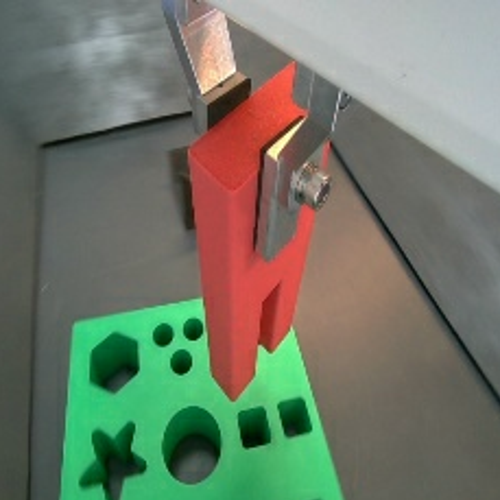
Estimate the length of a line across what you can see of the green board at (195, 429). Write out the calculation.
Real size ≈ 23.0 cm
Edges: (66, 429), (319, 429)
Size in the image = 319 - 66 = 253 px
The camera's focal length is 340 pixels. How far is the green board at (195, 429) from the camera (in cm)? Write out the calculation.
Distance = focal length * real size / size in the image = 340 * 23.0 / 253 = 30.9 cm
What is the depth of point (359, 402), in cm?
37.8
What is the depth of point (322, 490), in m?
0.286
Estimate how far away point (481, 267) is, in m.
0.416
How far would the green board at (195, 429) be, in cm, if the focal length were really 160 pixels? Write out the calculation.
Distance = focal length * real size / size in the image = 160 * 23.0 / 253 = 14.5 cm
